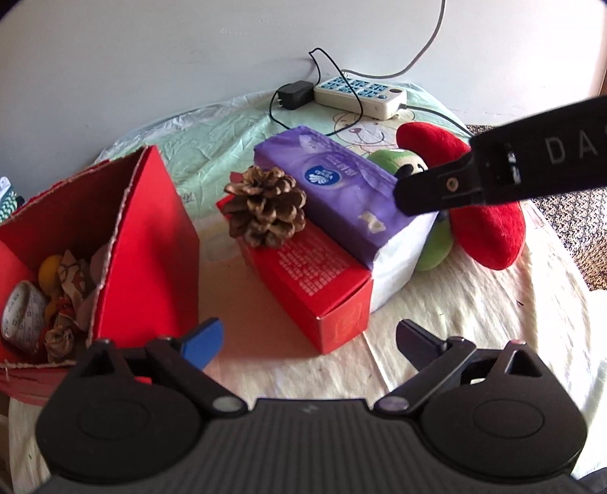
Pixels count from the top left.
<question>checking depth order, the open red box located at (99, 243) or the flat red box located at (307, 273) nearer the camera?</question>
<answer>The flat red box</answer>
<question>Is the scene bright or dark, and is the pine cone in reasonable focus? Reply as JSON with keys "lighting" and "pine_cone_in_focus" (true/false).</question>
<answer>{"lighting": "bright", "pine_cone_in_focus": true}</answer>
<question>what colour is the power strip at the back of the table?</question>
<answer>The power strip is mostly white.</answer>
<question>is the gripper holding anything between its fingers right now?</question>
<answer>No, it's empty.</answer>
